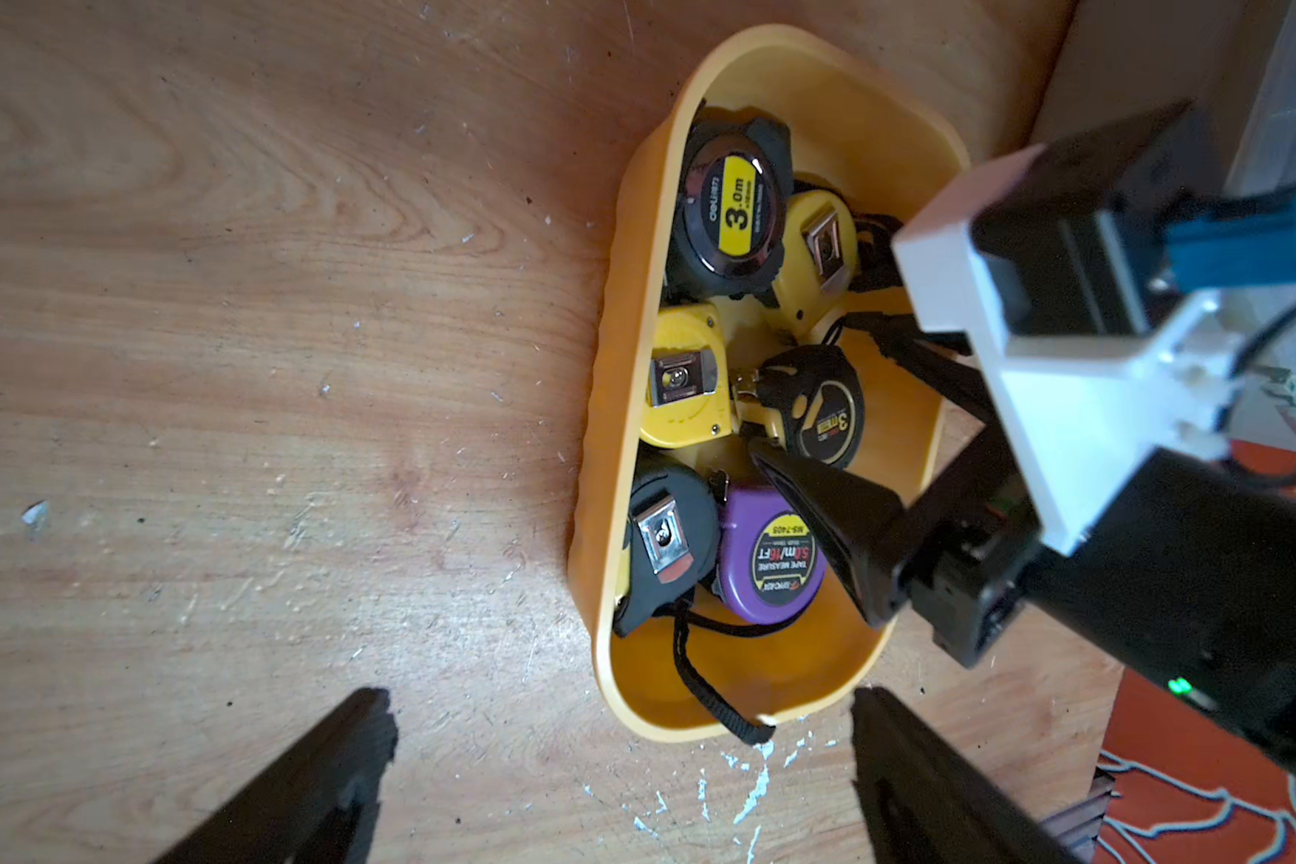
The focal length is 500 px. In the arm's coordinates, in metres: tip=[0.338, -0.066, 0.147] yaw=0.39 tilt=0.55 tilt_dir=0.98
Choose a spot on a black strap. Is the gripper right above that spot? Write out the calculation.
Black strap: pixel (710, 691)
Going straight down, the gripper lands at: (470, 508)
Error right in the image ≈ 0.082 m
Error up in the image ≈ -0.069 m
Image right, in the arm's axes = (cos(yaw), sin(yaw)) = (cos(0.39), sin(0.39)) = (0.925, 0.380)
Image up, in the arm's axes = (-sin(yaw), cos(yaw)) = (-0.380, 0.925)
Move = error right * image right + error up * image up = 0.082 * (0.925, 0.380) + (-0.069) * (-0.380, 0.925) = (0.102, -0.033) m
New position = tip + move = (0.338, -0.066) + (0.102, -0.033) = (0.440, -0.099) m
Length of the move = sqrt(0.102^2 + (-0.033)^2) = 0.107 m
Lined up (within 0.02 m)? 0.107 >= 0.02, so no
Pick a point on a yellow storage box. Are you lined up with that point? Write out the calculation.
Yellow storage box: pixel (780, 675)
Going straight down, the gripper lands at: (470, 508)
Error right in the image ≈ 0.133 m
Error up in the image ≈ -0.084 m
Image right, in the arm's axes = (cos(yaw), sin(yaw)) = (cos(0.39), sin(0.39)) = (0.925, 0.380)
Image up, in the arm's axes = (-sin(yaw), cos(yaw)) = (-0.380, 0.925)
Move = error right * image right + error up * image up = 0.133 * (0.925, 0.380) + (-0.084) * (-0.380, 0.925) = (0.155, -0.027) m
New position = tip + move = (0.338, -0.066) + (0.155, -0.027) = (0.493, -0.093) m
Length of the move = sqrt(0.155^2 + (-0.027)^2) = 0.157 m
Lined up (within 0.02 m)? 0.157 >= 0.02, so no
